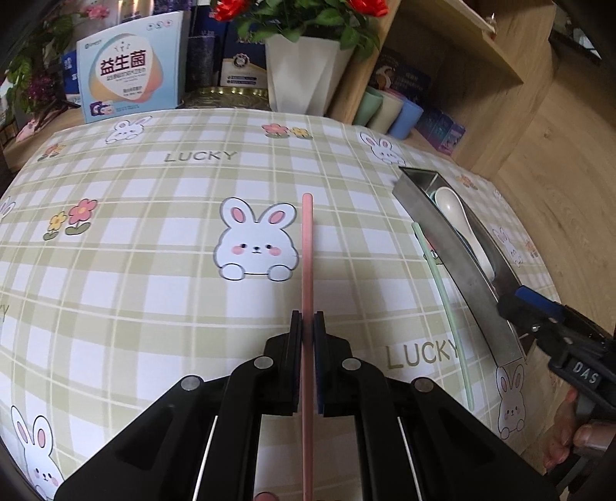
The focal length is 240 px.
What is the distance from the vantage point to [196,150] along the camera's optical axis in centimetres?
26.2

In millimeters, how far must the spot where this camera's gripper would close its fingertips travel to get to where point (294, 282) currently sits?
61

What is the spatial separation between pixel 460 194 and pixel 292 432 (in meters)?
0.49

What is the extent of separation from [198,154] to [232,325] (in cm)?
22.2

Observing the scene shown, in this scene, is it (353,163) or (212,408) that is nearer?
(212,408)

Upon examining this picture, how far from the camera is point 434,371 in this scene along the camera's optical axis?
16.8 cm

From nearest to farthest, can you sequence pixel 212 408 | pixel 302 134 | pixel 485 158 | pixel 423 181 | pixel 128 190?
pixel 212 408 < pixel 128 190 < pixel 423 181 < pixel 302 134 < pixel 485 158

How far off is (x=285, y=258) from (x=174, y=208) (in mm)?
121

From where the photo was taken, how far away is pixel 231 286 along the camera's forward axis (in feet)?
0.57

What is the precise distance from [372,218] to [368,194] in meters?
0.04

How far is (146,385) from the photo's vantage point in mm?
113

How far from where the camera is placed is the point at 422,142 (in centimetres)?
59.0

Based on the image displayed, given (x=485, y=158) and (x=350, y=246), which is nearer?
(x=350, y=246)

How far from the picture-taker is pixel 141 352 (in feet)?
0.41

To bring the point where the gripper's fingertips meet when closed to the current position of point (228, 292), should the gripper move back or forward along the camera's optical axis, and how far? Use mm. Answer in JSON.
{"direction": "forward", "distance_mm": 39}

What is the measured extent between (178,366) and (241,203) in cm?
16.0

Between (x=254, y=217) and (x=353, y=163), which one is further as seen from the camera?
(x=353, y=163)

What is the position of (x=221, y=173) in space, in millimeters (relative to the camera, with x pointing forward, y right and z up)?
(246, -96, 95)

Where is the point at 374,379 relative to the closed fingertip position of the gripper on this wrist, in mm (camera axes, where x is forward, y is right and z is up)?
(-60, 23, -7)

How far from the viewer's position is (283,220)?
0.23 m

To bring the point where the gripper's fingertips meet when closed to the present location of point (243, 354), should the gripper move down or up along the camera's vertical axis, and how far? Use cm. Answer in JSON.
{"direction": "down", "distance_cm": 3.1}

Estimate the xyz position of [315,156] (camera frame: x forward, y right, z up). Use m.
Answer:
(0.313, 0.014, 0.141)

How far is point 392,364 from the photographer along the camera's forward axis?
6.51 inches

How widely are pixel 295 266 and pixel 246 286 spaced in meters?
0.04

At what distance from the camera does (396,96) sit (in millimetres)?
472

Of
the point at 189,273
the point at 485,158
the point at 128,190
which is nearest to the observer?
the point at 189,273

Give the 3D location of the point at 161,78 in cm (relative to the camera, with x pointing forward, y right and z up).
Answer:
(31.9, -30.1, 37.1)
